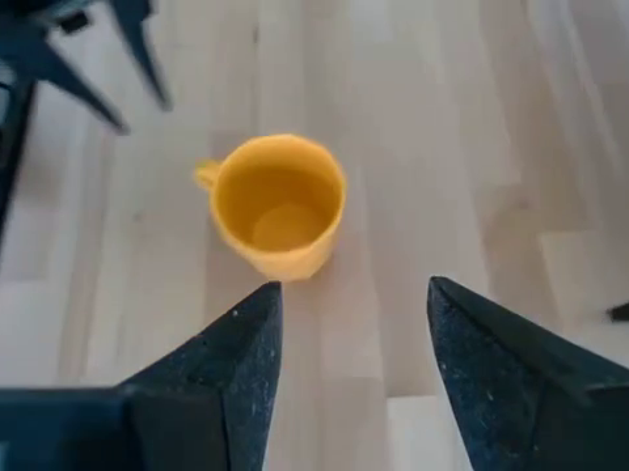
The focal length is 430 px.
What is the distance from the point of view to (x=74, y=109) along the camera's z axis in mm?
426

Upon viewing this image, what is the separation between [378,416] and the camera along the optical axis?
0.314 metres

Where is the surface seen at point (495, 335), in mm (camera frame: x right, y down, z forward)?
(31, 17, 73)

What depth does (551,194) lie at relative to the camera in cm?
37.4

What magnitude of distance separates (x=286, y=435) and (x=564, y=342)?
0.279m

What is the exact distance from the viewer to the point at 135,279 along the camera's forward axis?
1.175 feet

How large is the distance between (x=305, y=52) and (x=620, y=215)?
1.081 feet

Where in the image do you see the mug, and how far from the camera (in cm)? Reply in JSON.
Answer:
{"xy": [278, 207], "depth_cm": 37.5}

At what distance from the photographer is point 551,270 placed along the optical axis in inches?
13.74

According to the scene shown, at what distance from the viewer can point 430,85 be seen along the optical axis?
421 millimetres

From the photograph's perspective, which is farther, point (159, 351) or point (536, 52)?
point (536, 52)

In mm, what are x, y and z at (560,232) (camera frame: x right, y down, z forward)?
(207, -3, 361)

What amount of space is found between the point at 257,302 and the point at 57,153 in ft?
1.329

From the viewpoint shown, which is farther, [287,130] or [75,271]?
[287,130]

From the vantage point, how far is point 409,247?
1.181 feet

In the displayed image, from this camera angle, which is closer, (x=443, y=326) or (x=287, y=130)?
(x=443, y=326)

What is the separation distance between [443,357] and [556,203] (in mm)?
334

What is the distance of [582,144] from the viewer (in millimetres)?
390
